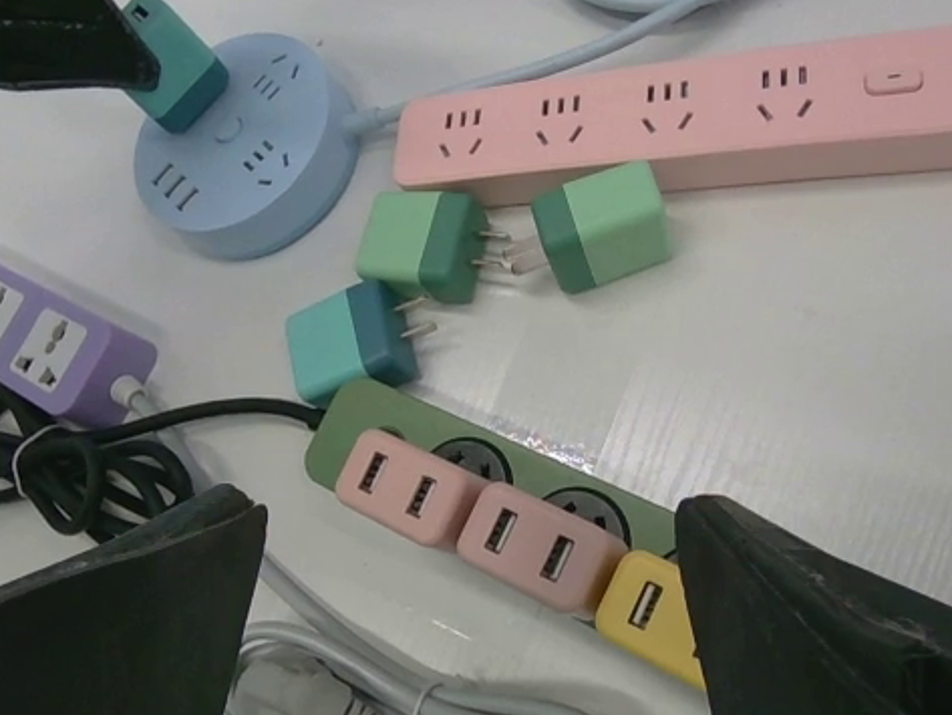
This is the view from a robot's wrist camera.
Is the teal plug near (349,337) left or right of the fingertips from this viewpoint? left
Determine if the purple power strip sits right or left of the round blue socket hub in the picture. left
Relative to the photo, should the purple power strip be pushed down or up so it arrives at the round blue socket hub? up
In the image, to move the teal plug to the round blue socket hub, is the direction down or up? up
Would the fingertips end up short of the purple power strip if the gripper moved forward exactly 7.8 centimetres? Yes or no? yes
